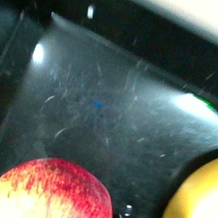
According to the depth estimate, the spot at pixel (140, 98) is nine inches from the camera.
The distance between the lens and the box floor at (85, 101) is nine inches.
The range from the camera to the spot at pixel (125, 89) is nine inches.
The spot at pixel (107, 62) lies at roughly nine inches from the camera.
